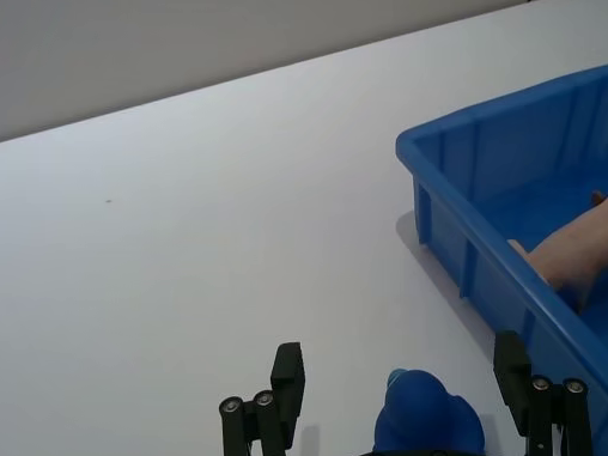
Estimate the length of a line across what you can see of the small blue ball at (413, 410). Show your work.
Physical size ~ 3.9 cm
Endpoints: (380, 409), (475, 412)
Size in pixels = sqrt((475 - 380)**2 + (412 - 409)**2) = 95 px
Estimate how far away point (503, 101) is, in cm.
27.7
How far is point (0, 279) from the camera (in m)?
0.291
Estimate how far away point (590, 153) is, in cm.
33.5
